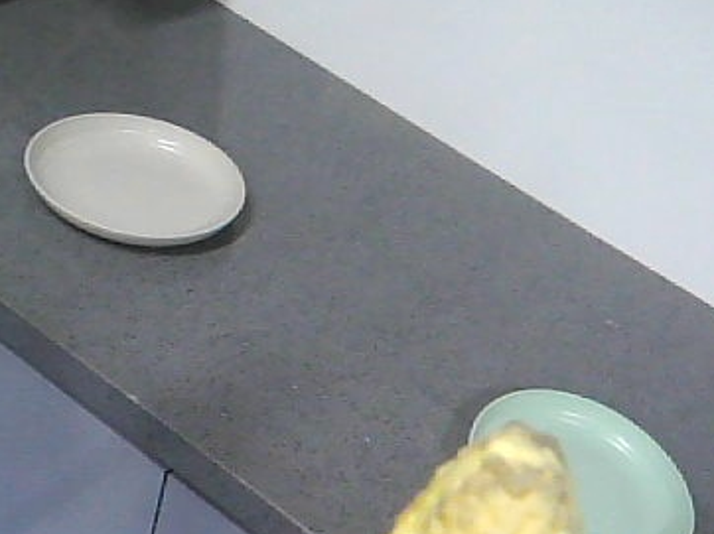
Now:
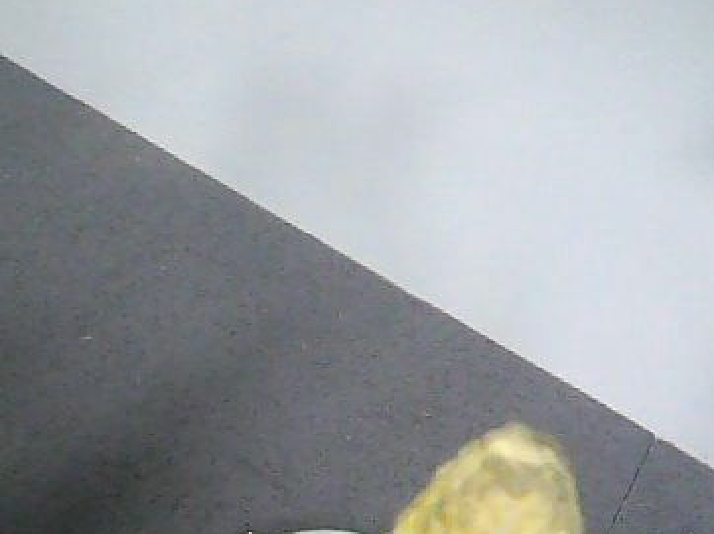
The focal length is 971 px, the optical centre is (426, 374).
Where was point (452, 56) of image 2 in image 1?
[658, 32]
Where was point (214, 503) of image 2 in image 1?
[464, 368]
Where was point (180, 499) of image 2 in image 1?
[440, 362]
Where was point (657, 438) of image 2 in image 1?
out of view
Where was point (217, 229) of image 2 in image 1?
[440, 173]
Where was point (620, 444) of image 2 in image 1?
out of view
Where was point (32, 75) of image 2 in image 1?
[285, 46]
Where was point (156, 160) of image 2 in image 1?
[387, 117]
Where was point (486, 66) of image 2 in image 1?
[686, 41]
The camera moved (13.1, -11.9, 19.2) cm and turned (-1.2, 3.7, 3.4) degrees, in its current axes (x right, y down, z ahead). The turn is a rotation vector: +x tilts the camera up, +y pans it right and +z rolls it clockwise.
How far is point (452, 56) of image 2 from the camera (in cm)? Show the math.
Match in image 1: (658, 32)
Lens distortion: small
Without the rotation = (658, 32) rotated by (1.2, -3.7, -3.4) degrees = (573, 2)
Shift in x = 573 - 452 = 121 px
Pixels from centre = 573 - 426 = 147 px
Depth = (focal length * move right - pixels from centre * move ahead) / shift = (971 * 13.1 - 147 * 19.2) / 121 = (12720.1 - 2822.4) / 121 = 9897.7 / 121 = 81.8 cm
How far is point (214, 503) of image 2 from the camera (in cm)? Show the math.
Match in image 1: (464, 368)
Lens distortion: small
Without the rotation = (464, 368) rotated by (1.2, -3.7, -3.4) degrees = (400, 347)
Shift in x = 400 - 214 = 186 px
Pixels from centre = 400 - 426 = -26 px
Depth = (focal length * move right - pixels from centre * move ahead) / shift = (971 * 13.1 - (-26) * 19.2) / 186 = (12720.1 - (-499.2)) / 186 = 13219.3 / 186 = 71.1 cm
